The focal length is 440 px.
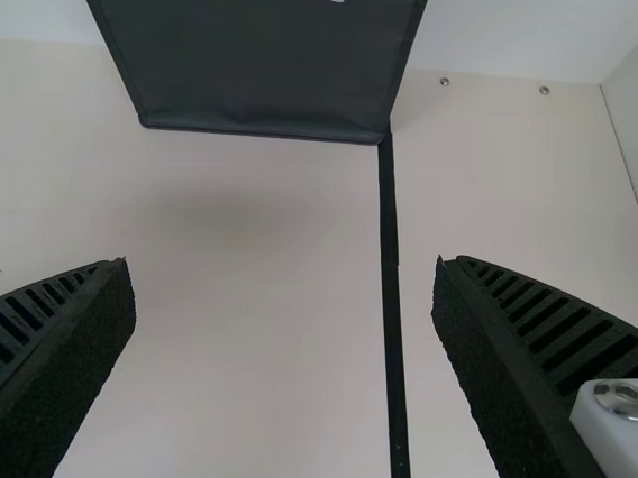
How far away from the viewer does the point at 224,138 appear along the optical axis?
52.8 centimetres

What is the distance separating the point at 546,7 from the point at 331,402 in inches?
20.20

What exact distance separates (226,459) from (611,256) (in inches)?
18.39

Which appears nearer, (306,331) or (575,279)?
(306,331)

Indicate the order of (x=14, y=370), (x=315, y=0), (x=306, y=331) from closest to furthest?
(x=14, y=370) → (x=315, y=0) → (x=306, y=331)

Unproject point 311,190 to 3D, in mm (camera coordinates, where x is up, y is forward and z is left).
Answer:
(56, 507, 9)

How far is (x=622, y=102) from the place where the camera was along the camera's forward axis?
0.58 metres

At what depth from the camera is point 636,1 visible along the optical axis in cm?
51.5

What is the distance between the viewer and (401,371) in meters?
0.43

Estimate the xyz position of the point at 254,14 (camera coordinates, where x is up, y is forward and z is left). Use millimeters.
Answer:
(200, 390, 57)

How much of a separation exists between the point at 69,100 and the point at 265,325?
375mm

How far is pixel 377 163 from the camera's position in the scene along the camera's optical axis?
53.1cm

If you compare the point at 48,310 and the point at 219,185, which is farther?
the point at 219,185

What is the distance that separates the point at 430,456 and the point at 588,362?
0.37 m

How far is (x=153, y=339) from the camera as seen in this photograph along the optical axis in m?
0.42

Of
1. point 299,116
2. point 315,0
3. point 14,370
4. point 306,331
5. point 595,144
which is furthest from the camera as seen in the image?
point 595,144

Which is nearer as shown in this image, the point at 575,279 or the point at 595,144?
the point at 575,279

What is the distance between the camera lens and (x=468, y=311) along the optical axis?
0.09 metres

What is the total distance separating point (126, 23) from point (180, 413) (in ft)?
1.17

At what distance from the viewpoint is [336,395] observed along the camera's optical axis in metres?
0.41

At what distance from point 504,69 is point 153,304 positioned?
0.54 metres

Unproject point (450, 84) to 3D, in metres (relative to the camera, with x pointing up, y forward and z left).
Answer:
(0.209, 0.597, -0.178)

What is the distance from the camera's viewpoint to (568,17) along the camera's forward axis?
0.53m
